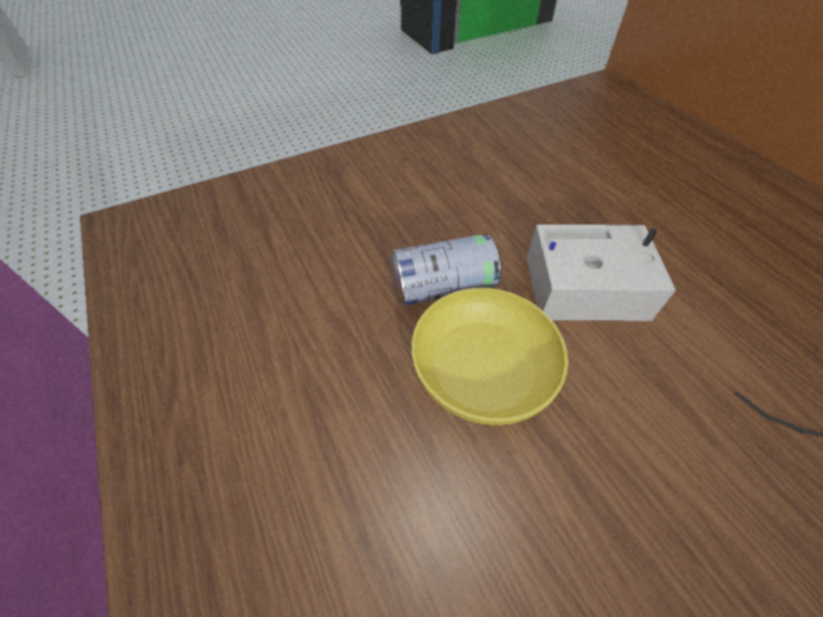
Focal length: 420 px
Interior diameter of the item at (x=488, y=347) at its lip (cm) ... 15.2
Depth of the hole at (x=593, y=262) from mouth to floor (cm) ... 1.3
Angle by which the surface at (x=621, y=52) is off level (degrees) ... 90
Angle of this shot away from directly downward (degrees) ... 37
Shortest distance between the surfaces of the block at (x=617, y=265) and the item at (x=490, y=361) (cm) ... 1.9
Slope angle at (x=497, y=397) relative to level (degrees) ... 0
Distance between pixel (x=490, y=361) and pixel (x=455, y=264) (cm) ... 11.4
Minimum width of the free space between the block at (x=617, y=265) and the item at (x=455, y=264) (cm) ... 4.7
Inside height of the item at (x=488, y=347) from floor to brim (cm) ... 3.3
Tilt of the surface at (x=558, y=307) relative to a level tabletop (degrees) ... 90
